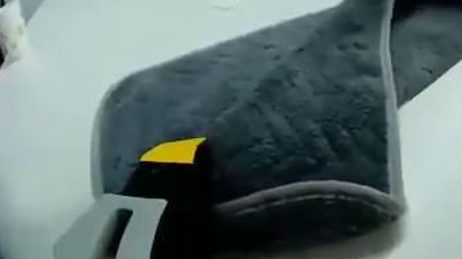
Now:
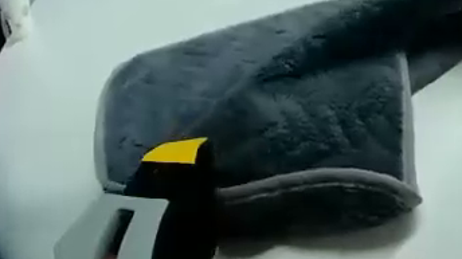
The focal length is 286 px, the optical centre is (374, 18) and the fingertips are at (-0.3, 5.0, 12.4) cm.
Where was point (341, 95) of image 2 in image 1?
[326, 108]
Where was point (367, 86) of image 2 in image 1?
[351, 97]
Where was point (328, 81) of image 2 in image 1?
[313, 93]
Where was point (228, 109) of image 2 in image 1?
[217, 126]
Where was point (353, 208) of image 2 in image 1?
[332, 220]
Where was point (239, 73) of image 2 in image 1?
[228, 90]
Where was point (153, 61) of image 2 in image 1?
[146, 79]
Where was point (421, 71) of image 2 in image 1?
[409, 80]
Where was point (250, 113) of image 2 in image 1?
[237, 129]
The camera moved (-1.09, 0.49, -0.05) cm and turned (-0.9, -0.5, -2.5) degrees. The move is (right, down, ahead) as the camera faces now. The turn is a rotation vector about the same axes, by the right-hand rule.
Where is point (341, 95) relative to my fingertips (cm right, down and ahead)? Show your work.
Same point in image 1: (326, 108)
Lens distortion: too large to triangulate
Depth ≈ 18.1 cm
Right of the camera ≈ -2.2 cm
Down from the camera ≈ 5.1 cm
Offset = (right, down, depth) − fingertips = (-2.2, 5.1, 18.1) − (-0.3, 5.0, 12.4) = (-1.9, 0.1, 5.7) cm
Between the fingers? no
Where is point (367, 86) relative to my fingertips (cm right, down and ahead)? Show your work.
Same point in image 1: (351, 97)
Lens distortion: small
With the camera's turn undone = (351, 97) rotated by (0.9, 0.5, 2.5) degrees = (350, 91)
Shift in x = 350 − 367 = -17 px
Pixels from centre = 350 − 374 = -24 px
Depth = (focal length × move right − pixels from centre × move ahead) ÷ shift = (286 × (-1.09) − (-24) × (-0.05)) ÷ (-17) = (-311.74 − 1.2) ÷ (-17) = -312.94 ÷ (-17) = 18.4 cm
Right of the camera = (x − centre x) × depth ÷ focal length = (367 − 374) × 18.4 ÷ 286 = -0.5 cm
Down from the camera = (y − centre y) × depth ÷ focal length = (86 − 18) × 18.4 ÷ 286 = 4.4 cm
Offset = (right, down, depth) − fingertips = (-0.5, 4.4, 18.4) − (-0.3, 5.0, 12.4) = (-0.2, -0.6, 6.0) cm
Between the fingers? no
